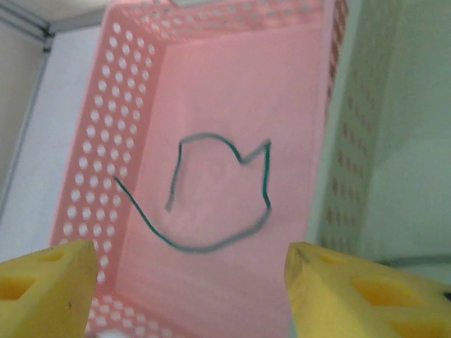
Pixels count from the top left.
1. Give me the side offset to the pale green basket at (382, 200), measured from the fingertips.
right 12.3cm
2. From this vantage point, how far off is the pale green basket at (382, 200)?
20.5cm
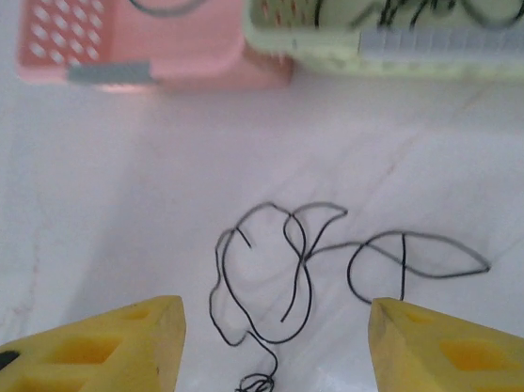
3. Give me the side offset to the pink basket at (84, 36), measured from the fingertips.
left 17.0cm
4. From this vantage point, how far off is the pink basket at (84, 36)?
32.4cm
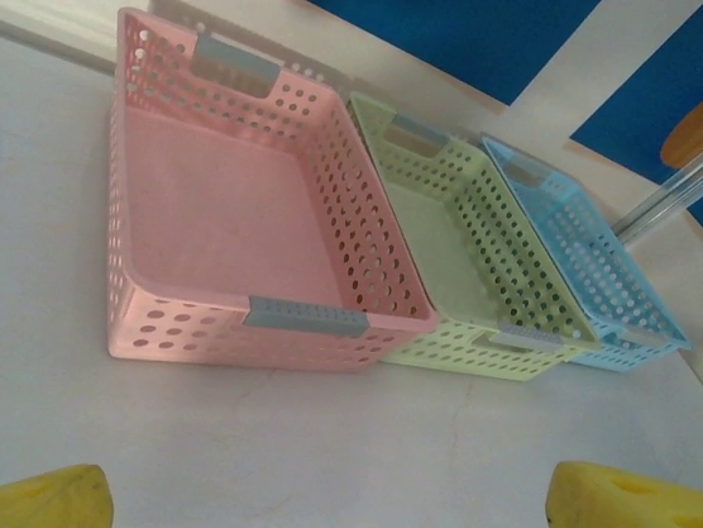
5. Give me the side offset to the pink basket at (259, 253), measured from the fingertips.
left 5.4cm
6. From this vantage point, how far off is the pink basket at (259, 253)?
41.3cm
